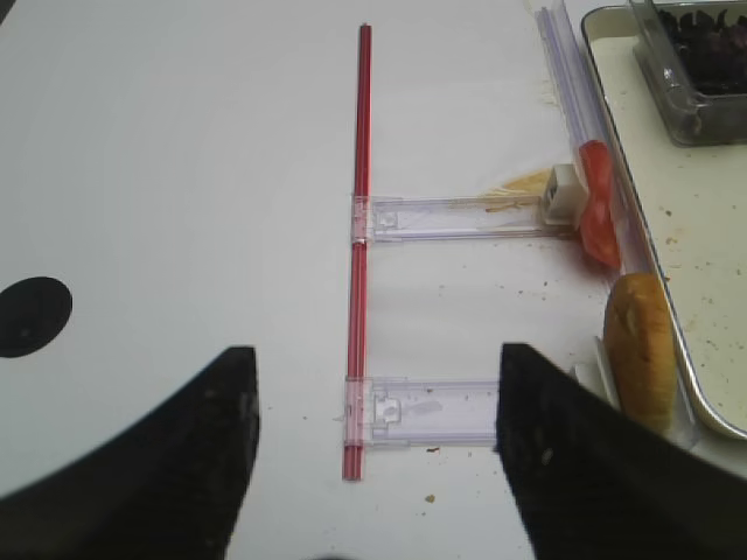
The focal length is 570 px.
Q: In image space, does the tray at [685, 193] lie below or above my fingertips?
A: Above.
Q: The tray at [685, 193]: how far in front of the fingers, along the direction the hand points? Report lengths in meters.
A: 0.287 metres.
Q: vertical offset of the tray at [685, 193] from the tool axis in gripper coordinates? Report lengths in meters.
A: Down by 0.038 metres.
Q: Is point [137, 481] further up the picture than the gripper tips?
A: No.
